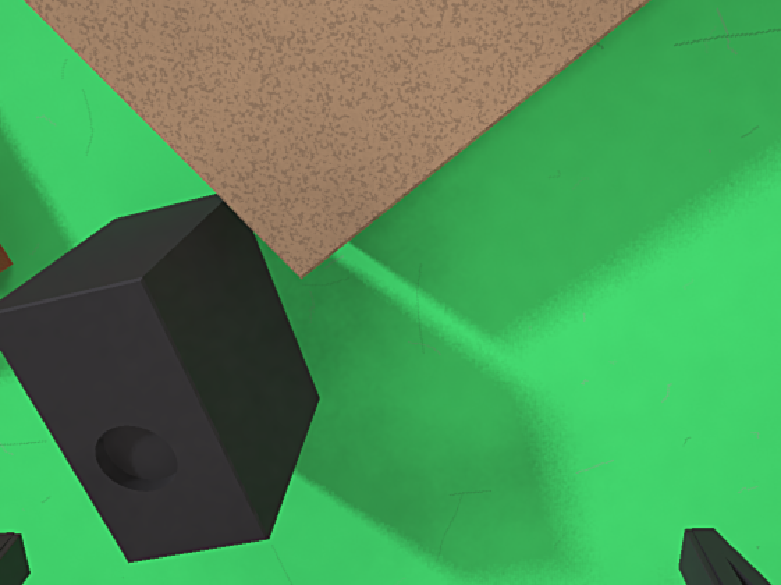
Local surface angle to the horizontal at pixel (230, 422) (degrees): 90 degrees
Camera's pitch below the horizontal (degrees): 62 degrees
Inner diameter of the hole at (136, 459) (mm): 18 mm
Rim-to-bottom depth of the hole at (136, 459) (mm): 4 mm
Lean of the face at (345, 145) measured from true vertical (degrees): 90 degrees
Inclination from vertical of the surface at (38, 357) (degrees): 90 degrees
